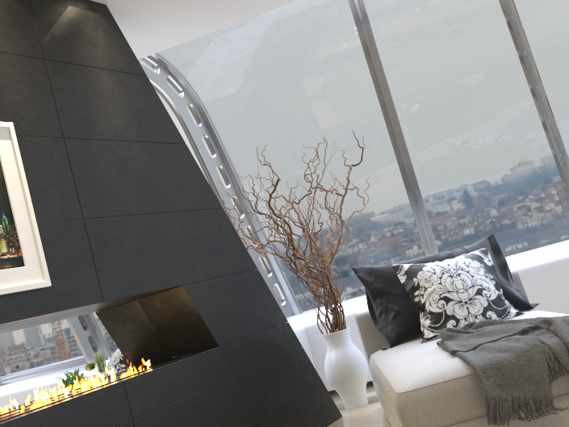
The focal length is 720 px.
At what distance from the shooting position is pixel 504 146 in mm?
6097

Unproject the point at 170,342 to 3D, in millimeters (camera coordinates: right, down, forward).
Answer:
(-694, 787, 4368)

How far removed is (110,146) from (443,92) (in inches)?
126

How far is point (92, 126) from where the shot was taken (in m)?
3.88

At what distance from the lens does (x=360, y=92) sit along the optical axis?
20.2 feet

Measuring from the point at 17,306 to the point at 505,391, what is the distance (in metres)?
2.14

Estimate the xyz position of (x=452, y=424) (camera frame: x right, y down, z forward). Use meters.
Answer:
(0.72, 0.91, 3.10)

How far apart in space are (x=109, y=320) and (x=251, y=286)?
3.25 feet

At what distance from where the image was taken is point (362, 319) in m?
4.97

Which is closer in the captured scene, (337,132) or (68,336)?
(68,336)

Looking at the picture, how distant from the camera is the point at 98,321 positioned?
13.2 ft

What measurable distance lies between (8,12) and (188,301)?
183 cm

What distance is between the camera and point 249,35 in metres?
5.96

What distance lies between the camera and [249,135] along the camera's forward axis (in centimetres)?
637

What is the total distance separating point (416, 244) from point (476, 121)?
1190 mm

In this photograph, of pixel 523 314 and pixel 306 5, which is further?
pixel 306 5

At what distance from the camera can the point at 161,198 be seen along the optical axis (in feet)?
13.7

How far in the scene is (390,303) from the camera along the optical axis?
4.67 m

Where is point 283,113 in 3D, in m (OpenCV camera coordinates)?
(-0.01, -0.88, 6.28)

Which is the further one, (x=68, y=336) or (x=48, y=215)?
(x=68, y=336)

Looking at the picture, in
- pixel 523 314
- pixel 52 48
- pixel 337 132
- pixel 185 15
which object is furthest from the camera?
pixel 337 132

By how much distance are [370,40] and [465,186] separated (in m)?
1.49

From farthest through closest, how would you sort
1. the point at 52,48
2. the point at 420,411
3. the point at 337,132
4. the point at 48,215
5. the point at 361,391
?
the point at 337,132
the point at 361,391
the point at 52,48
the point at 48,215
the point at 420,411
